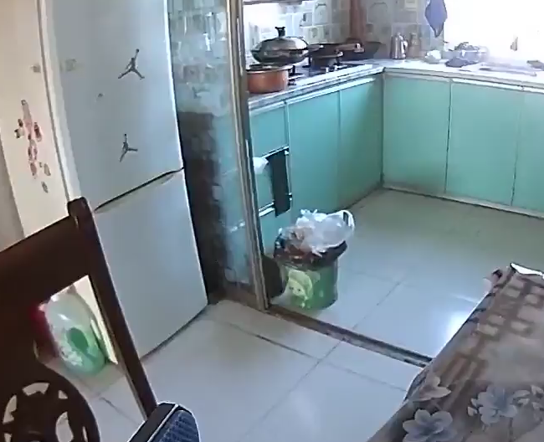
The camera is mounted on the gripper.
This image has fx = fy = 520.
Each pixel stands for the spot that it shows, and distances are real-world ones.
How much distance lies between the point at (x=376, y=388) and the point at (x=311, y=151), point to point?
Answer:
I get 121.0 cm.
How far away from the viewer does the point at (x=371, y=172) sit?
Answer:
I'd say 291.8 cm.
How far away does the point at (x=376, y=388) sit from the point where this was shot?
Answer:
Its depth is about 156.1 cm.
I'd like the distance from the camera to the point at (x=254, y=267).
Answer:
The camera is 190.1 cm from the point at (x=254, y=267).
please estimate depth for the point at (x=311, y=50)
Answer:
269.0 cm from the camera.
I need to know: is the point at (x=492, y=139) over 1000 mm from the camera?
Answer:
yes
